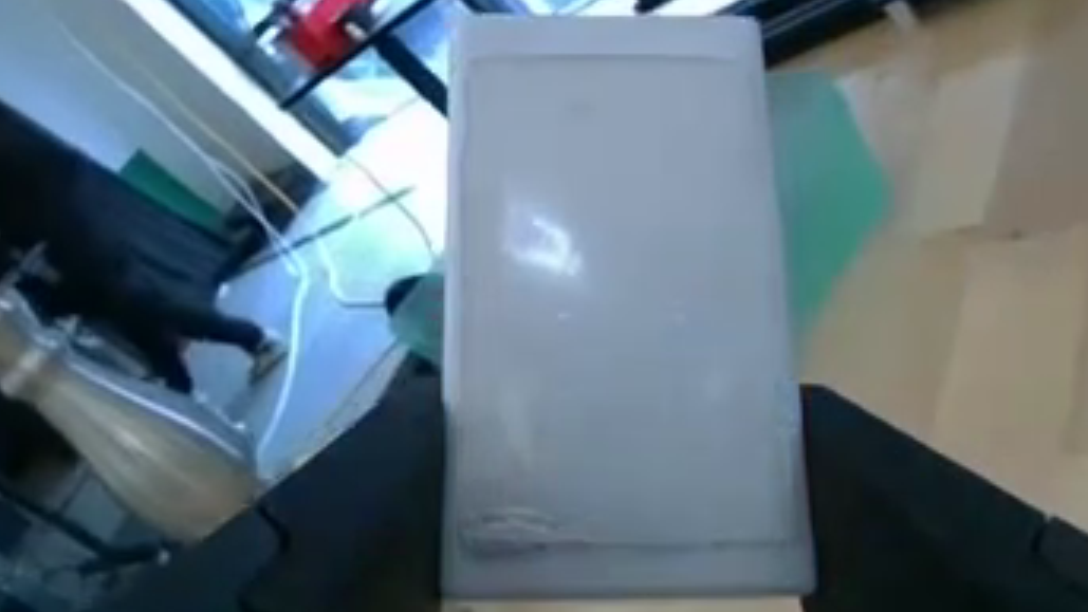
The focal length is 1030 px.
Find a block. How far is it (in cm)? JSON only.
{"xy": [626, 306], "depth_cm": 10.1}
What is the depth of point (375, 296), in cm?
369.9
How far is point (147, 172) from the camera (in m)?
5.27
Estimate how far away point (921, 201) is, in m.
0.45
